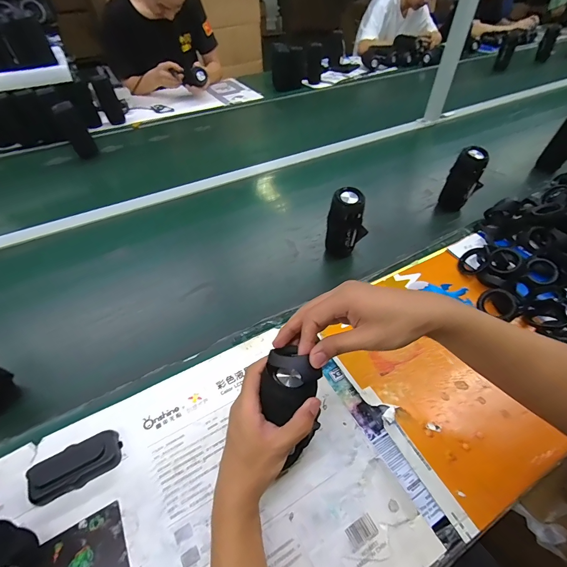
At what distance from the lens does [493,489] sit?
405 millimetres

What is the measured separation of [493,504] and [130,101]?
5.458 feet

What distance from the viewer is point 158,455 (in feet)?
1.425

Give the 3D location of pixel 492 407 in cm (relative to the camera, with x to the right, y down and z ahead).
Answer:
(31.3, 18.6, 47.5)

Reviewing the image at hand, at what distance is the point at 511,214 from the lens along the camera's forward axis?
2.445 ft

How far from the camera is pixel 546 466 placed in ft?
1.398

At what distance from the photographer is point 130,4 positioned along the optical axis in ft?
4.337

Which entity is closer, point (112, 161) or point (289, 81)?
point (112, 161)

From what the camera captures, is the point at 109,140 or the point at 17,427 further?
the point at 109,140

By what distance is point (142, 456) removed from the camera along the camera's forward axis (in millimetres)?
433

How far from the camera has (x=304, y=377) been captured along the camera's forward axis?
336 mm

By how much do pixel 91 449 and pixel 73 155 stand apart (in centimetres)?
104.3

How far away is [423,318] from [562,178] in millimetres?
844

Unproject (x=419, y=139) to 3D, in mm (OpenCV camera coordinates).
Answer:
(544, -577, 1262)

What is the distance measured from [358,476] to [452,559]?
0.126 m

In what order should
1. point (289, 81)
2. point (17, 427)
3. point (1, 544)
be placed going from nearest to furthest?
point (1, 544) → point (17, 427) → point (289, 81)

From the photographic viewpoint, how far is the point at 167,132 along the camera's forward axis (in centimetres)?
131.0

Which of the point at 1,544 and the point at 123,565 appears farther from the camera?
the point at 123,565

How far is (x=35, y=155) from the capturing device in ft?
3.390

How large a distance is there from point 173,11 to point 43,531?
1.620 m

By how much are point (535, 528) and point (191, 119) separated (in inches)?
66.25

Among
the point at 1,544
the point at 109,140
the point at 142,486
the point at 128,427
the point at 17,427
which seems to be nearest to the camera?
the point at 1,544

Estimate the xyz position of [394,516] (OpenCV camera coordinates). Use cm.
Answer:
(13.5, 28.3, 38.4)
